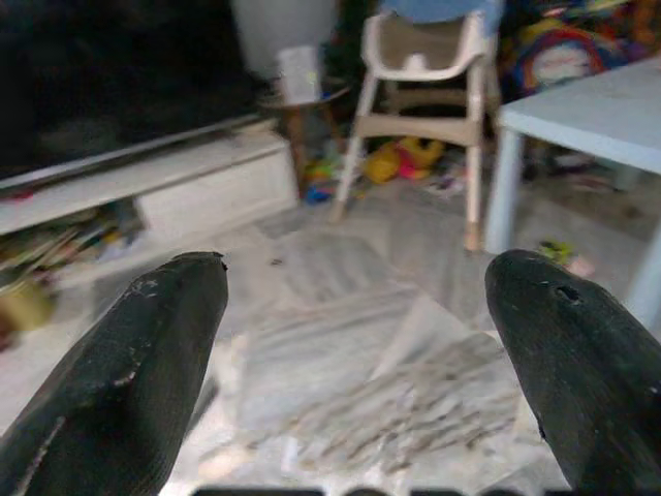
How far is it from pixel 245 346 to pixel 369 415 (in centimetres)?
37.5

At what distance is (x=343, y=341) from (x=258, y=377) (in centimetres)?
23.1

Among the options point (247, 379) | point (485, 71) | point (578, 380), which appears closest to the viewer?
point (578, 380)

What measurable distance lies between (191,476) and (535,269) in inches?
37.51

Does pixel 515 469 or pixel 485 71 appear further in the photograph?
pixel 485 71

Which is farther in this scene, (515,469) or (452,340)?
(452,340)

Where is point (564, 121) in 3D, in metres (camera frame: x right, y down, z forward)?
(0.524, -0.284, 0.936)

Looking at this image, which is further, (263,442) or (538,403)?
(263,442)

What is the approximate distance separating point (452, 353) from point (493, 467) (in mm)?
276

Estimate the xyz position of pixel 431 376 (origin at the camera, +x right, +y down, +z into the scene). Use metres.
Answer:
(0.231, 0.305, 0.980)

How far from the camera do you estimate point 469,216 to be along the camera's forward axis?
1251 millimetres

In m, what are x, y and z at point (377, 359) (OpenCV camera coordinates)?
(0.110, 0.278, 1.034)

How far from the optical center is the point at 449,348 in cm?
104.2

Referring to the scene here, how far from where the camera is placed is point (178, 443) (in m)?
0.08

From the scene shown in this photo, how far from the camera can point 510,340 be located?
93 mm

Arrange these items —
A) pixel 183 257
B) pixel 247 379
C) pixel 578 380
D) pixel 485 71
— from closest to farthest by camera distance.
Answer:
pixel 578 380, pixel 183 257, pixel 247 379, pixel 485 71

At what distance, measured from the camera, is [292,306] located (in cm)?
119.2

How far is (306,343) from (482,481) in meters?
0.50

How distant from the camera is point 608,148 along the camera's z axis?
84.3 centimetres

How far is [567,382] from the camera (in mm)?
70

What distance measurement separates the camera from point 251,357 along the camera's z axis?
3.496 feet

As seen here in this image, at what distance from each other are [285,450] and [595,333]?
3.008ft

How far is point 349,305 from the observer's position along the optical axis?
3.872 ft
